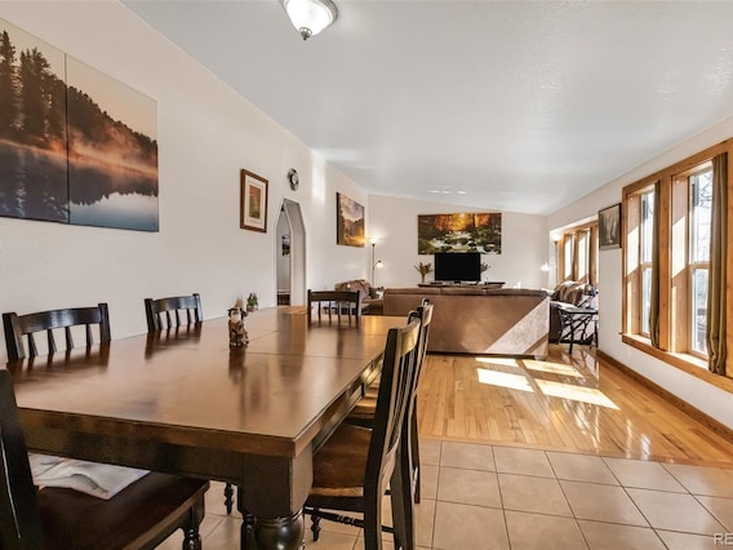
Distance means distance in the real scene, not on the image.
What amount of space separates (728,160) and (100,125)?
393cm

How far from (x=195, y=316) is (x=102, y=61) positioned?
1.46m

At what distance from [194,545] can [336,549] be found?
0.60 meters

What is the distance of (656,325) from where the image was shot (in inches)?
134

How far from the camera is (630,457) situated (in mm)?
2239

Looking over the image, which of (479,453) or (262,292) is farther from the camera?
(262,292)

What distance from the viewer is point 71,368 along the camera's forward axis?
1259 mm

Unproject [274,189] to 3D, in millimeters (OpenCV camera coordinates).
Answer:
(-929, -872, 3949)

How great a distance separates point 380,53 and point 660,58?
5.05 ft

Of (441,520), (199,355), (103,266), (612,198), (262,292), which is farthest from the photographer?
(612,198)

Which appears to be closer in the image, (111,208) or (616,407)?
(111,208)

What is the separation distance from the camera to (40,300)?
1.81m

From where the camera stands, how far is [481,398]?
10.9 feet

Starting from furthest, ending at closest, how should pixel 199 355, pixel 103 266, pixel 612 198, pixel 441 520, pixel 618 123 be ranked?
pixel 612 198, pixel 618 123, pixel 103 266, pixel 441 520, pixel 199 355

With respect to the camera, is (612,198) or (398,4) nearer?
(398,4)

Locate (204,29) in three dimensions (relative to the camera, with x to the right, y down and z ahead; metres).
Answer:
(-0.97, -1.48, 2.36)

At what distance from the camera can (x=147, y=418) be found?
84cm

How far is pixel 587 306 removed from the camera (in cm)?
528

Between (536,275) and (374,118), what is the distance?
568 centimetres

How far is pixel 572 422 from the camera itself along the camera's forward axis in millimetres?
2759

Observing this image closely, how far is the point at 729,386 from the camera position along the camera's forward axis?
247cm

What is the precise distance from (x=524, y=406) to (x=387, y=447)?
95.3 inches

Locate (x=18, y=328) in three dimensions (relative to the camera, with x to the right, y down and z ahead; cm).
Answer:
(-120, 19, 139)
